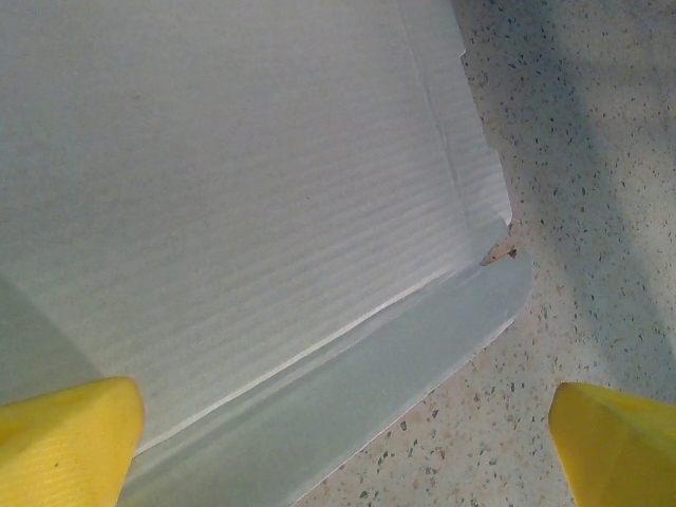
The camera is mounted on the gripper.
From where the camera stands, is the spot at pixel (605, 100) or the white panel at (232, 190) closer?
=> white panel at (232, 190)
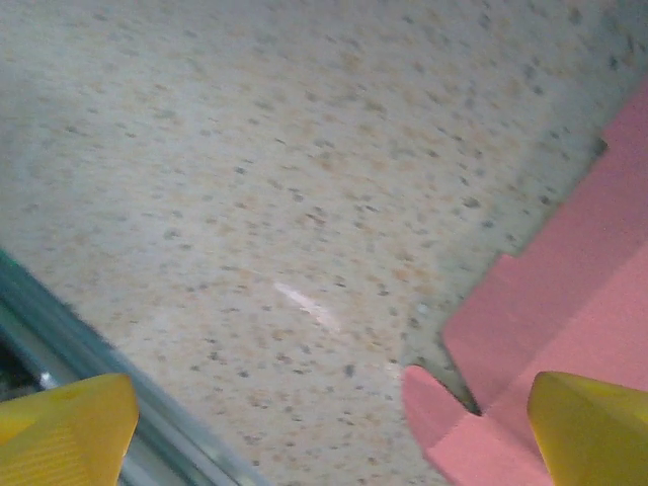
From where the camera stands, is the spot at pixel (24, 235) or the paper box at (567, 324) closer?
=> paper box at (567, 324)
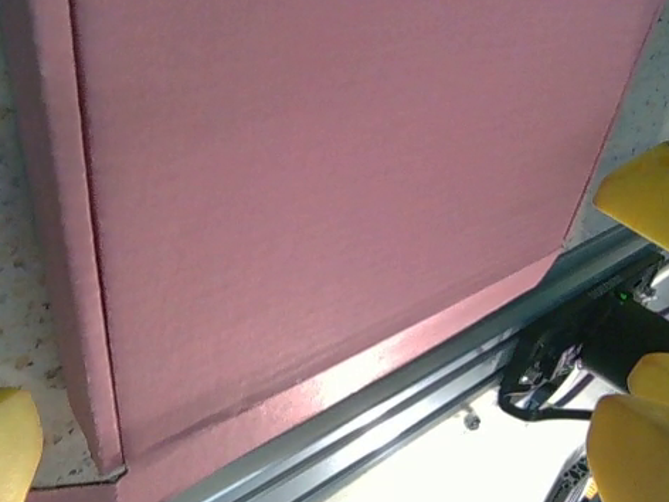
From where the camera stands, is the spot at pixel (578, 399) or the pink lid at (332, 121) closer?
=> pink lid at (332, 121)
